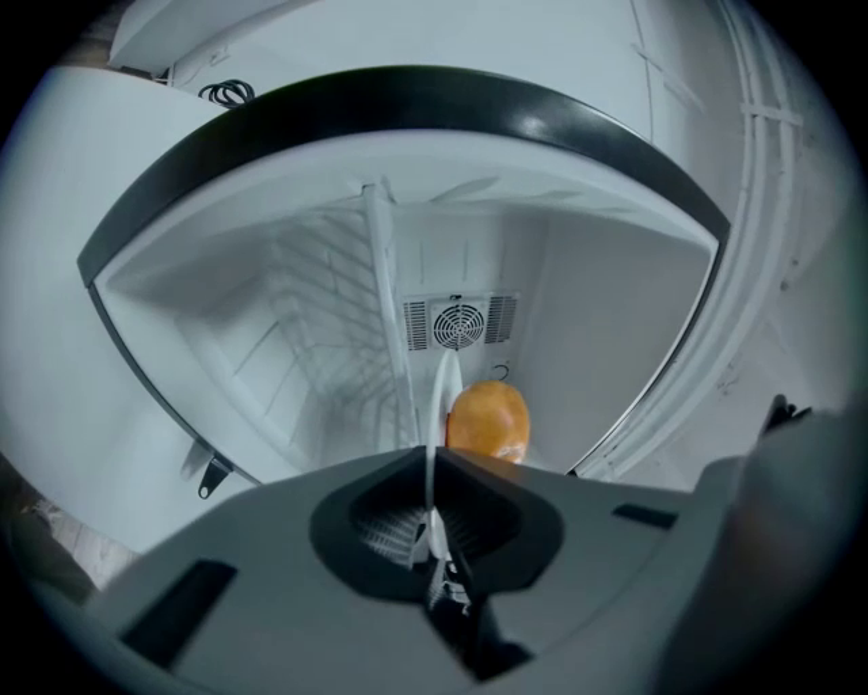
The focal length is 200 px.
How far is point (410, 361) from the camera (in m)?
0.359
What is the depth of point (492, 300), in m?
0.306
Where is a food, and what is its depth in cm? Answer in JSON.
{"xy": [490, 421], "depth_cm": 14.0}
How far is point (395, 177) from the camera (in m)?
0.062
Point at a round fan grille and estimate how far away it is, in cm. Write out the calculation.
Pixel: (459, 326)
Opposite edges: (441, 343), (477, 308)
Size in the image = √((477 − 441)² + (343 − 308)²) = 50 px
Actual size ≈ 8.0 cm
Depth = focal length × actual size ÷ size in the image = 200 × 8.0 ÷ 50 = 32.0 cm
